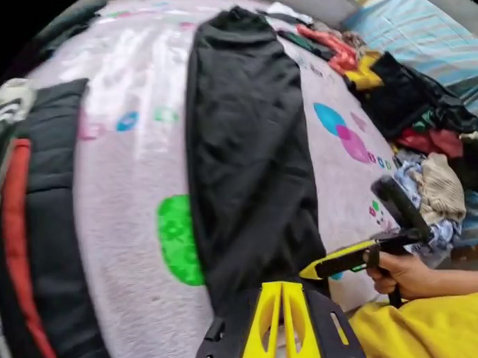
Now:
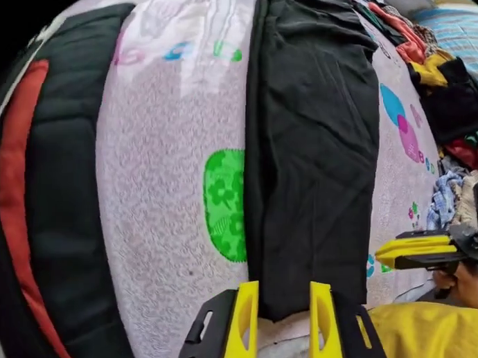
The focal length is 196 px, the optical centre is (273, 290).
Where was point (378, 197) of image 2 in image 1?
[328, 206]
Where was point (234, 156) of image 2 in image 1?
[181, 200]
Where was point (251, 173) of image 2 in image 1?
[196, 214]
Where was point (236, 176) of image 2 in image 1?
[185, 216]
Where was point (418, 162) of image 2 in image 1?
[368, 163]
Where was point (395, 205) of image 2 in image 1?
[351, 208]
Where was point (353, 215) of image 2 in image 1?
[302, 225]
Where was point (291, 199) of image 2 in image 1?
[235, 224]
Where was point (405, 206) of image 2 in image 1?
[364, 206]
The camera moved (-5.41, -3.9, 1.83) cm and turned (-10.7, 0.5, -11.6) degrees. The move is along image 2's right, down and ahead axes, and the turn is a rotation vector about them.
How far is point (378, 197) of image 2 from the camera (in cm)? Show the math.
Same point in image 1: (328, 206)
Lens distortion: too large to triangulate
Depth by eye ≈ 34.3 cm
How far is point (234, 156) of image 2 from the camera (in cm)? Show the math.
Same point in image 1: (181, 200)
Lens distortion: too large to triangulate
Depth by eye ≈ 18.6 cm
